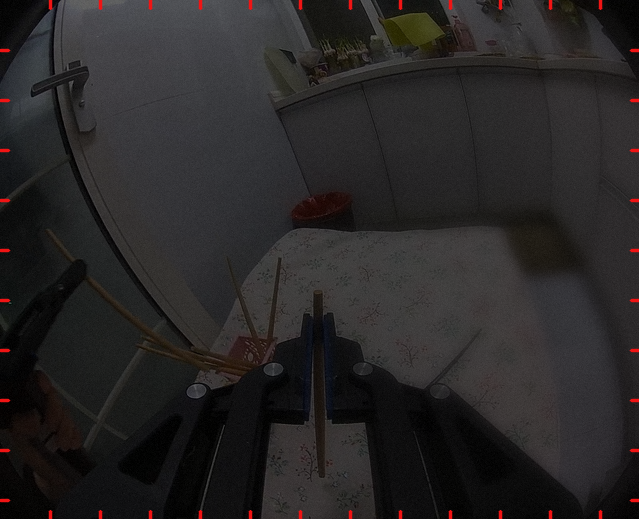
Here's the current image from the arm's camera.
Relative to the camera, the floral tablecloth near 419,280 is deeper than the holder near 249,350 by 90 mm.
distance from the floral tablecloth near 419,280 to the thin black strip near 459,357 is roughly 184 mm
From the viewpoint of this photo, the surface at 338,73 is 1200 mm away.
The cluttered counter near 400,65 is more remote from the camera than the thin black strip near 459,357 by 371 mm.
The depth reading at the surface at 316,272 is 582 mm.
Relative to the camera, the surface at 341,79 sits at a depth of 783 mm.
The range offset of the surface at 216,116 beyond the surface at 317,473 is 432 mm.
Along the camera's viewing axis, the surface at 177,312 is 422 mm out.
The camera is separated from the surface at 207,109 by 623 mm.
